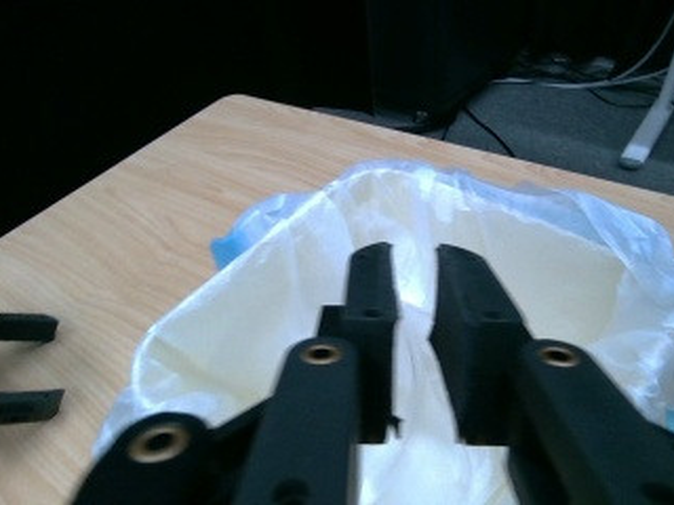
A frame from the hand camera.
Tell me whether point (49, 339) is closer to the camera than the bag located at (571, 261). -> No.
Measured from the camera, is point (251, 341) farther than point (603, 316)? -> Yes.
nearer the camera? point (207, 276) or point (563, 259) -> point (563, 259)
Estimate the distance from the camera to point (531, 249). I need it in cm. -> 19.3
Depth reading at point (504, 257) in cm? -> 20.6
